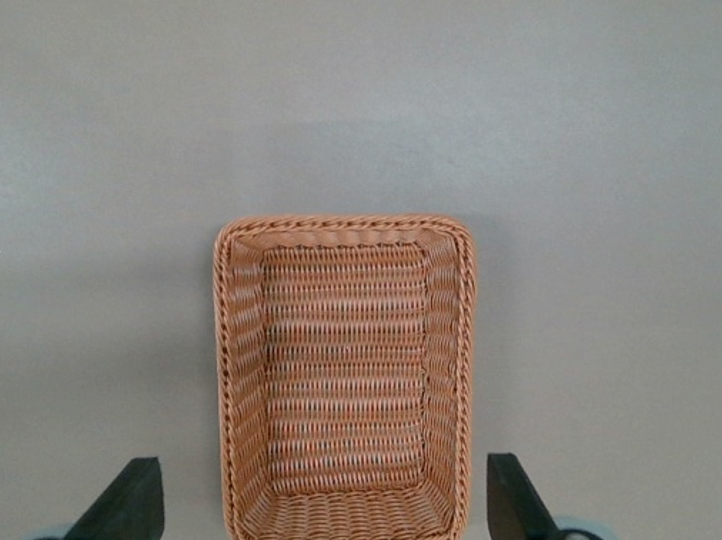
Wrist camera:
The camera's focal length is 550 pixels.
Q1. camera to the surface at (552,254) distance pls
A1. 56.9 cm

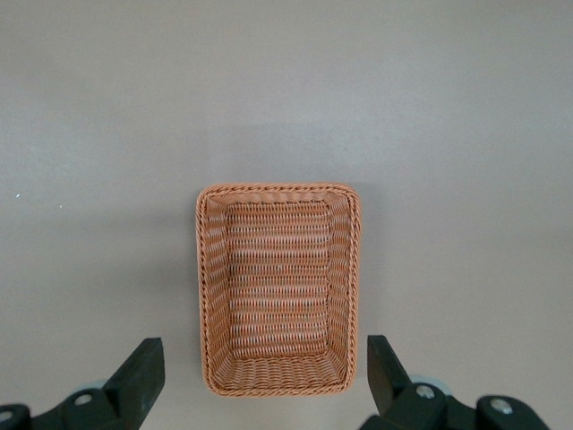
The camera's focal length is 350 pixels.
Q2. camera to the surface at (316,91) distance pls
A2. 54.0 cm

